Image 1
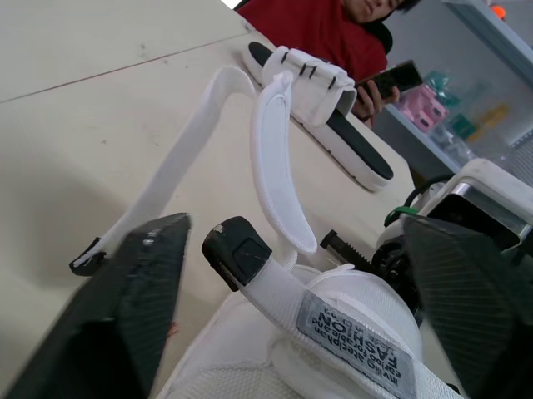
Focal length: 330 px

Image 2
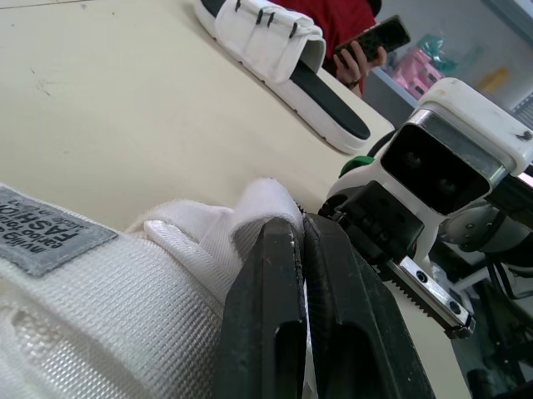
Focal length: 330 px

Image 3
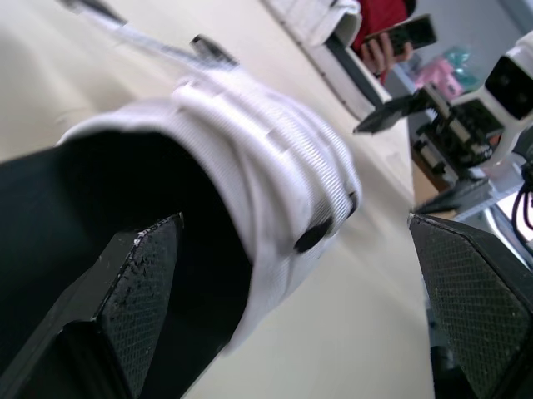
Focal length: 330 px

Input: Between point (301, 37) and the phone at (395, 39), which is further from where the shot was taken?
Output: the phone at (395, 39)
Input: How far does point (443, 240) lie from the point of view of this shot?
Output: 8.4 cm
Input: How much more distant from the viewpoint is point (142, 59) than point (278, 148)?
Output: 8.3 cm
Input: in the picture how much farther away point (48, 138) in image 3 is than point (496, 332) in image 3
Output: 6.0 cm
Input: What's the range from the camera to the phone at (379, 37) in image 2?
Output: 70.3 cm
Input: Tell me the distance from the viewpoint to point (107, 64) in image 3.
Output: 16.7 cm
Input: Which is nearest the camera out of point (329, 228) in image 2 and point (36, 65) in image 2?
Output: point (329, 228) in image 2
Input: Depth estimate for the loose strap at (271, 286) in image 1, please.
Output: 9.5 cm
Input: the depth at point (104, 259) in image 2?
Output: 8.4 cm
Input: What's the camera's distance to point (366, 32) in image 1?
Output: 98.8 cm
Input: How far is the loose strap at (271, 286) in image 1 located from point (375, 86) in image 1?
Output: 80.9 cm
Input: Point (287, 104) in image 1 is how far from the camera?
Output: 13.6 cm
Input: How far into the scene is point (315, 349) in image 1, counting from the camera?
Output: 8.7 cm
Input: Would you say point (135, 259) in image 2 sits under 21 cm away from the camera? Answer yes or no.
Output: yes
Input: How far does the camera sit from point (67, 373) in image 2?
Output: 6.7 cm
